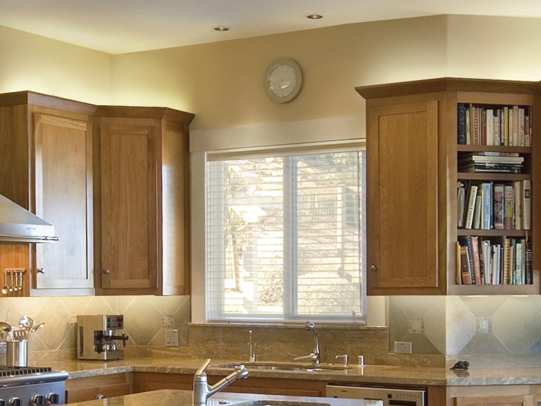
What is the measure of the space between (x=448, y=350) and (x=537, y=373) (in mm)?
565

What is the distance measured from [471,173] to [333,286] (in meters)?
1.15

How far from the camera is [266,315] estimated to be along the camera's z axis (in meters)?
5.99

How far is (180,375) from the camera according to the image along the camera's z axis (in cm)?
557

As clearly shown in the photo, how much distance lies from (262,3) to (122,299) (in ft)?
7.30

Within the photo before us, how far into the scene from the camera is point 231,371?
549 centimetres

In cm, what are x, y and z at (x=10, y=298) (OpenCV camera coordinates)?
(-147, 54, 592)

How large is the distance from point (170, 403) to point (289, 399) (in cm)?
44

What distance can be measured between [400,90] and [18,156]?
2118 millimetres

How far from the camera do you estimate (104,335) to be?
6035mm

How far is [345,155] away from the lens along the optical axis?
574 cm

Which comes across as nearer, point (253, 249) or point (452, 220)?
point (452, 220)

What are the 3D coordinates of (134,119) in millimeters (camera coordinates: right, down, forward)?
(-792, -493, 6030)

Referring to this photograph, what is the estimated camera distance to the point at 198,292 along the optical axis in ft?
20.4

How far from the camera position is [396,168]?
5.24 m

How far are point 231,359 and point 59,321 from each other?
3.52 feet

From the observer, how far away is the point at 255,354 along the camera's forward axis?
595cm

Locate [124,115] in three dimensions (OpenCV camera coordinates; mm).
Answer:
(-850, -513, 6021)

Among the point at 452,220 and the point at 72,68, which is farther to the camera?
the point at 72,68

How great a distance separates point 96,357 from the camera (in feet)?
19.9
